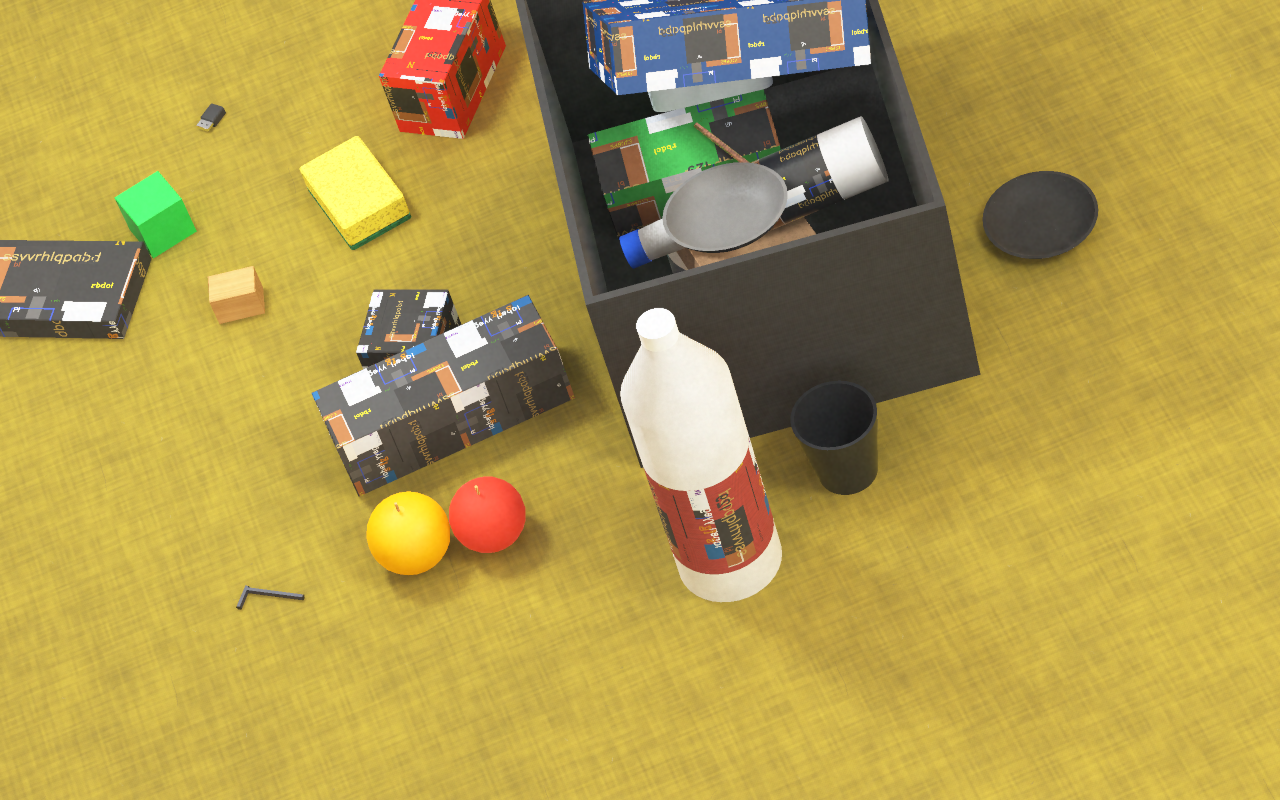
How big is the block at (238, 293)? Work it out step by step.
True size ~ 5.0 cm
Edges: (209, 301), (262, 288)
Apparent size = sqrt((262 - 209)**2 + (301 - 288)**2) = 55 px
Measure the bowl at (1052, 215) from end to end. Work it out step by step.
True size ~ 9.9 cm
Edges: (983, 215), (1097, 215)
Apparent size = 1097 - 983 = 114 px
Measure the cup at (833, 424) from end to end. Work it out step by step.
True size ~ 9.3 cm
Edges: (832, 381), (836, 493)
Apparent size = sqrt((836 - 832)**2 + (493 - 381)**2) = 112 px
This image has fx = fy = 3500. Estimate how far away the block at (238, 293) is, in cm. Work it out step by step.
Distance from the camera = focal length * true size / apparent size = 3500 * 5.0 / 55 = 318.2 cm
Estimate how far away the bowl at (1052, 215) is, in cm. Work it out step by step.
Distance from the camera = focal length * true size / apparent size = 3500 * 9.9 / 114 = 303.9 cm
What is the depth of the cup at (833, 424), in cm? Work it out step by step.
Distance from the camera = focal length * true size / apparent size = 3500 * 9.3 / 112 = 290.6 cm
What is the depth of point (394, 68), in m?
3.236
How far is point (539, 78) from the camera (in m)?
2.988
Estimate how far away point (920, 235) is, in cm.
282.7
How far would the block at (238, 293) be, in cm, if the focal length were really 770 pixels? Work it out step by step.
Distance from the camera = focal length * true size / apparent size = 770 * 5.0 / 55 = 70.0 cm
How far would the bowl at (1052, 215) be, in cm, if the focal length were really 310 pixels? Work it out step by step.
Distance from the camera = focal length * true size / apparent size = 310 * 9.9 / 114 = 26.9 cm
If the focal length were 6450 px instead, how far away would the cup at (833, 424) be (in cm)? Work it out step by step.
Distance from the camera = focal length * true size / apparent size = 6450 * 9.3 / 112 = 535.6 cm
